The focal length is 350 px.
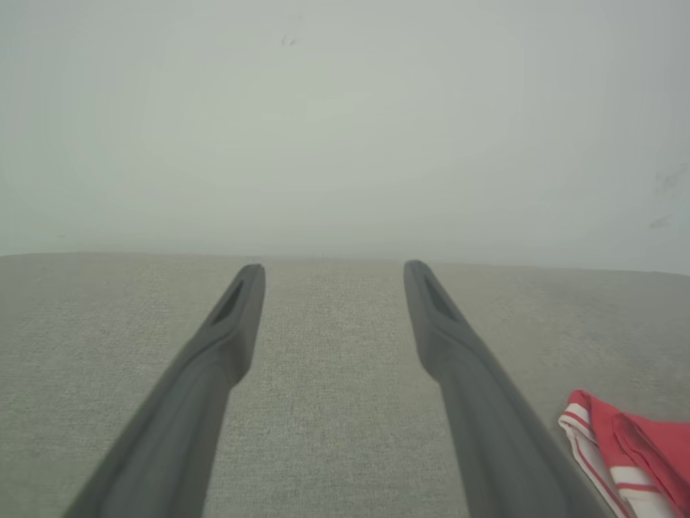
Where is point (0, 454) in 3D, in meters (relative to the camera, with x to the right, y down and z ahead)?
(-0.207, 0.118, 0.206)

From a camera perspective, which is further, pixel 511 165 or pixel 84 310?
pixel 511 165

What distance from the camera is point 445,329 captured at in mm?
77

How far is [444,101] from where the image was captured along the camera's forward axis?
54.4 centimetres

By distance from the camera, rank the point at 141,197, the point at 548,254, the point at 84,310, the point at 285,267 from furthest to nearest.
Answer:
the point at 548,254 → the point at 141,197 → the point at 285,267 → the point at 84,310

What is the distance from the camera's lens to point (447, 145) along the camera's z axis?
580mm

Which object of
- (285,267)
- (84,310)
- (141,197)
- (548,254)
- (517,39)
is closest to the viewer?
(84,310)

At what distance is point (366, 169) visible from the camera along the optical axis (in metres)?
0.587

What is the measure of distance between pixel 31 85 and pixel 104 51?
12.4 centimetres

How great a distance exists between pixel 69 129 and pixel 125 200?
0.419ft

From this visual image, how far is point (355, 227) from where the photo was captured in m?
0.637

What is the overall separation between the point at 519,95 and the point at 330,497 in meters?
0.602

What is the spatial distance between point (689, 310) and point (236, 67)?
0.681 m

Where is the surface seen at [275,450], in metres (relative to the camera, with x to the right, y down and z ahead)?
(-0.043, 0.120, 0.224)

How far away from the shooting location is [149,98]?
1.676 feet

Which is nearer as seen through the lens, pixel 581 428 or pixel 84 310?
pixel 581 428

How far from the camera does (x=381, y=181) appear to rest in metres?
0.600

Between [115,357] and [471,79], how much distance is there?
577 millimetres

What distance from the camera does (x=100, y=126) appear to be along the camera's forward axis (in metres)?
0.524

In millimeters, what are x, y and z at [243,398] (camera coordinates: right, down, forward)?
(-72, 99, 254)

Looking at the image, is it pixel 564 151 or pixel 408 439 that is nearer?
pixel 408 439

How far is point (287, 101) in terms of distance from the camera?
52.7 centimetres

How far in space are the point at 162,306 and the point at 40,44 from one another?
17.32 inches
